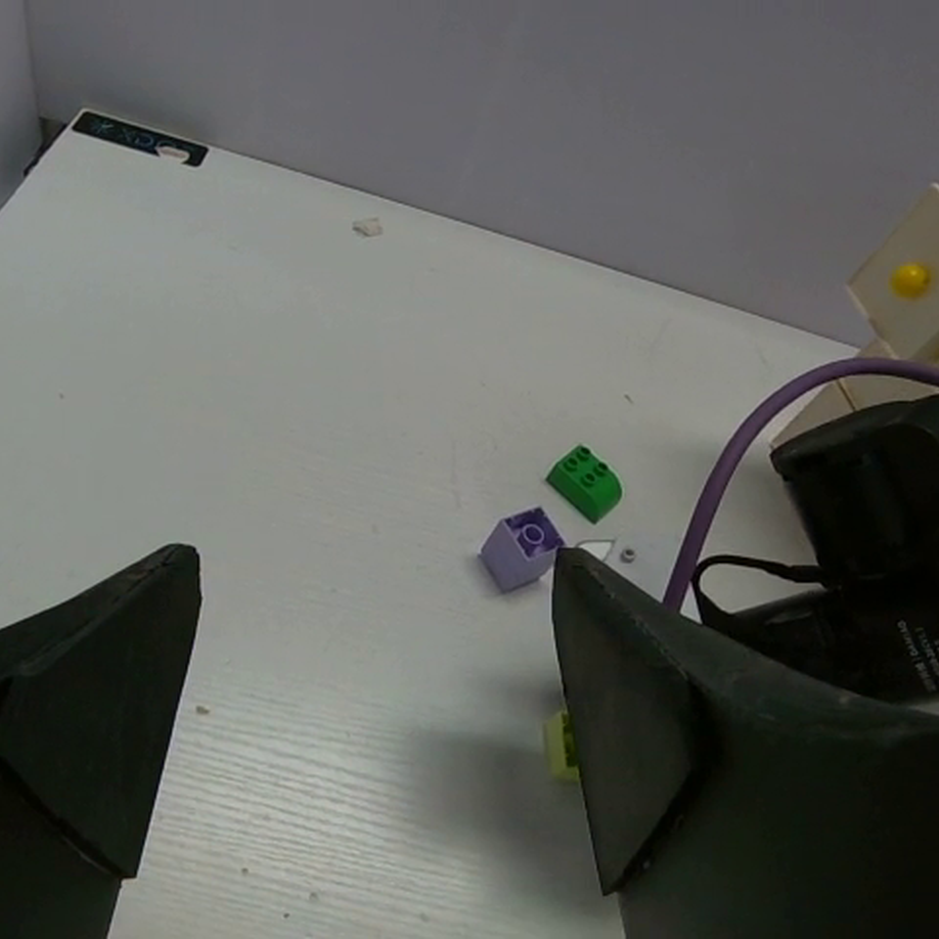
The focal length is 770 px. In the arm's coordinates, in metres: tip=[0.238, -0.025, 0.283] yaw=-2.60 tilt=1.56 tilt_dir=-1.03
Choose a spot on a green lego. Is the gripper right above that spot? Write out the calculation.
Green lego: pixel (583, 474)
Going straight down, the gripper lands at: (225, 867)
Gap right in the picture ≈ 0.204 m
Gap up in the picture ≈ 0.255 m
Picture right, in the arm's axes = (cos(yaw), sin(yaw)) = (cos(-2.60), sin(-2.60)) = (-0.857, -0.516)
Picture up, in the arm's axes = (-sin(yaw), cos(yaw)) = (0.516, -0.857)
Move = gap right × picture right + gap up × picture up = 0.204 × (-0.857, -0.516) + 0.255 × (0.516, -0.857) = (-0.043, -0.324) m
New position = tip + move = (0.238, -0.025) + (-0.043, -0.324) = (0.195, -0.349) m
Length of the move = √((-0.043)² + (-0.324)²) = 0.327 m
Lined up (within 0.02 m)? 0.327 ≥ 0.02, so no
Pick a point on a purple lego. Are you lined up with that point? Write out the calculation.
Purple lego: pixel (527, 546)
Going straight down, the gripper lands at: (225, 867)
Gap right in the picture ≈ 0.148 m
Gap up in the picture ≈ 0.177 m
Picture right, in the arm's axes = (cos(yaw), sin(yaw)) = (cos(-2.60), sin(-2.60)) = (-0.857, -0.516)
Picture up, in the arm's axes = (-sin(yaw), cos(yaw)) = (0.516, -0.857)
Move = gap right × picture right + gap up × picture up = 0.148 × (-0.857, -0.516) + 0.177 × (0.516, -0.857) = (-0.036, -0.228) m
New position = tip + move = (0.238, -0.025) + (-0.036, -0.228) = (0.202, -0.253) m
Length of the move = √((-0.036)² + (-0.228)²) = 0.231 m
Lined up (within 0.02 m)? 0.231 ≥ 0.02, so no
